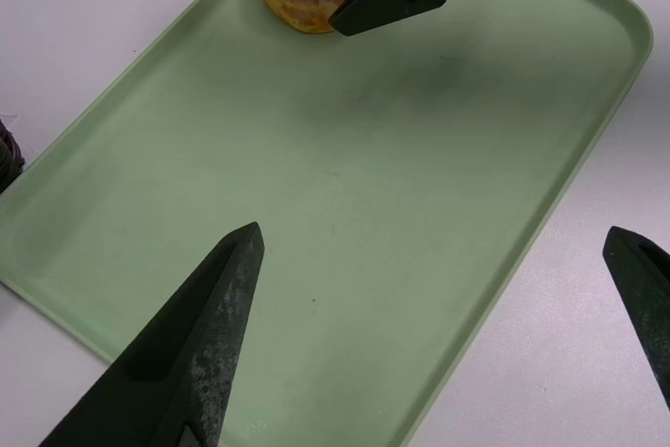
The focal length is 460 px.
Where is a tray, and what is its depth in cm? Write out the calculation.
Pixel: (394, 141)
Opposite edges: (145, 52), (506, 278)
Span in the image = sqrt((506 - 145)^2 + (278 - 52)^2) = 426 px
True span: about 26.9 cm
Distance from the camera = focal length * true span / span in the image = 460 * 26.9 / 426 = 29.0 cm
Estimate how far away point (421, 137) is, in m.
0.293
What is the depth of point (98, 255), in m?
0.267
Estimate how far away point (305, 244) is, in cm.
27.3
